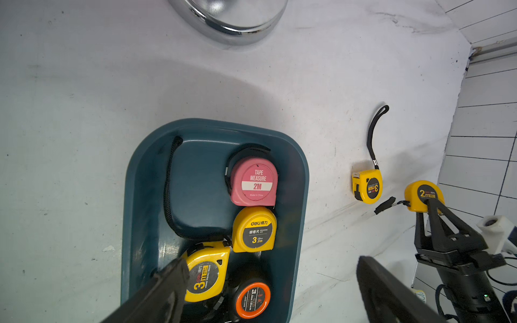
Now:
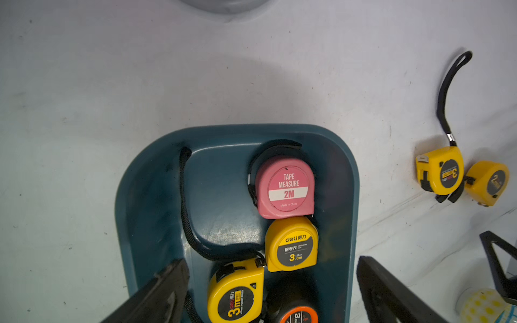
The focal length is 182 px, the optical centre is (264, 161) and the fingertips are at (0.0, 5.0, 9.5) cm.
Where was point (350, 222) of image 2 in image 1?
[300, 214]
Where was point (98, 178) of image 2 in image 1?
[91, 151]
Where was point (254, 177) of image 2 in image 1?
[230, 169]
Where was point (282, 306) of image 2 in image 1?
[242, 283]
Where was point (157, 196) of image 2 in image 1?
[147, 173]
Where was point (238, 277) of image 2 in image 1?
[207, 253]
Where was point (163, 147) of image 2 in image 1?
[165, 133]
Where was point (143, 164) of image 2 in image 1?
[149, 146]
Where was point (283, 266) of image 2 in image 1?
[246, 247]
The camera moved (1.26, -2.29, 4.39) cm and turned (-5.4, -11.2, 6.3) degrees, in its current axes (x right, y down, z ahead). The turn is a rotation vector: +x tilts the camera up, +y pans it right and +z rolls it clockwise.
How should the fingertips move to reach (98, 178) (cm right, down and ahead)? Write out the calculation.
Match in image 1: (91, 151)
Lens distortion: small
Corrected for the turn = (91, 151) rotated by (5.4, 11.2, -6.3) degrees = (147, 151)
Disparity in x = 147 - 98 = 49 px
Pixels from centre = 147 - 264 = -117 px
Depth = (focal length * move right - pixels from centre * move ahead) / disparity = (182 * 1.26 - (-117) * 4.39) / 49 = (229.32 - (-513.63)) / 49 = 742.95 / 49 = 15.2 cm
Right of the camera ~ -14.0 cm
Down from the camera ~ 1.3 cm
Offset = (right, down, depth) - fingertips = (-14.0, 1.3, 15.2) - (0.0, 5.0, 9.5) = (-14.0, -3.7, 5.7) cm
Would the fingertips close on that exact spot? no
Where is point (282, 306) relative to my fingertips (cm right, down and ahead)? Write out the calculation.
Match in image 1: (242, 283)
Lens distortion: small
Corrected for the turn = (242, 283) rotated by (5.4, 11.2, -6.3) degrees = (290, 259)
Disparity in y = 259 - 306 = -47 px
Pixels from centre = 259 - 161 = 98 px
Depth = (focal length * move down - pixels from centre * move ahead) / disparity = (182 * (-2.29) - 98 * 4.39) / (-47) = (-416.78 - 430.22) / (-47) = -847 / (-47) = 18.0 cm
Right of the camera ~ 1.8 cm
Down from the camera ~ 13.5 cm
Offset = (right, down, depth) - fingertips = (1.8, 13.5, 18.0) - (0.0, 5.0, 9.5) = (1.8, 8.5, 8.5) cm
Would the fingertips close on that exact spot? no
